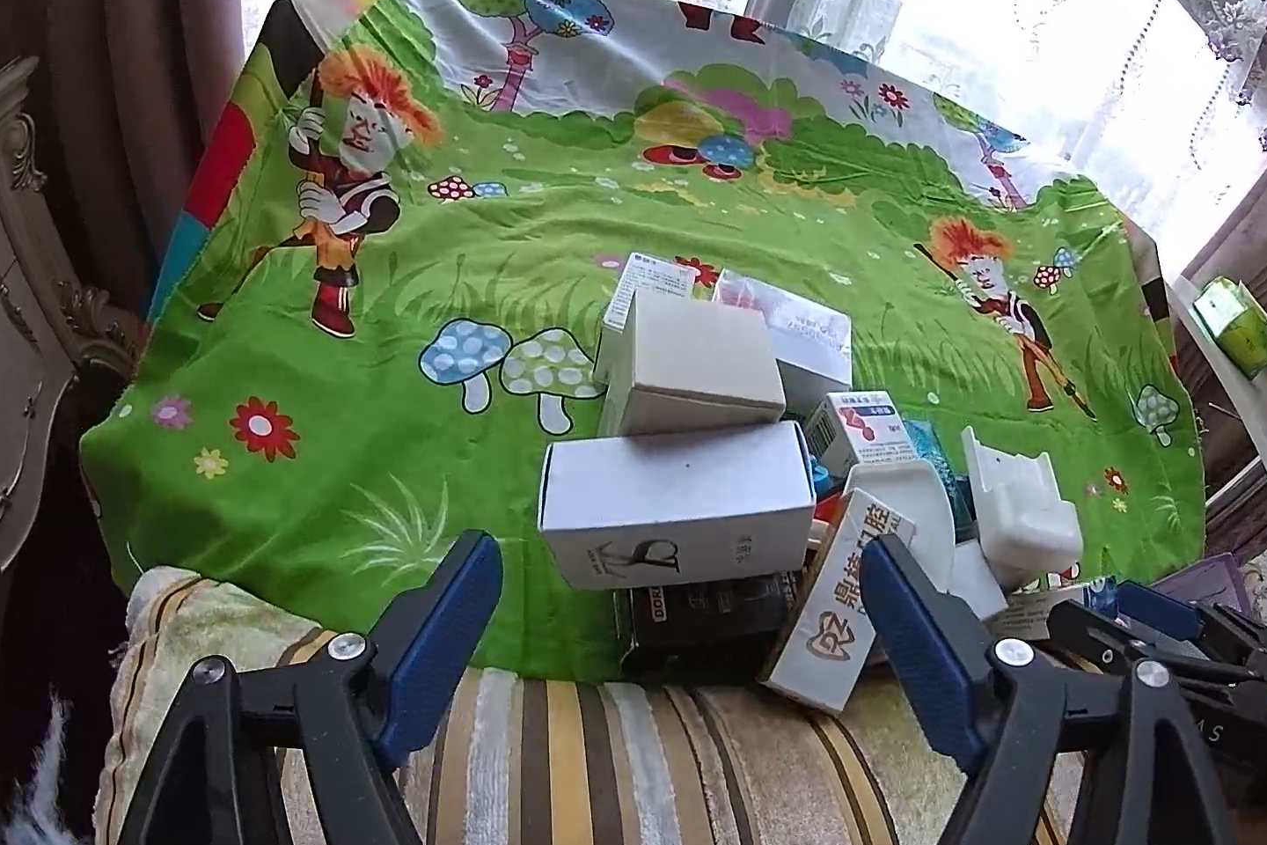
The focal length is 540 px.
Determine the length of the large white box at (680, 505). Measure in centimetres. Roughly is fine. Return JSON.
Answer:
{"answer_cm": 8}
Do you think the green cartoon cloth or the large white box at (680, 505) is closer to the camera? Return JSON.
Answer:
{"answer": "large white box"}
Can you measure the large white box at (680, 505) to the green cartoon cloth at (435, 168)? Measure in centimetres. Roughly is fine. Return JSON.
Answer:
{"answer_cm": 36}
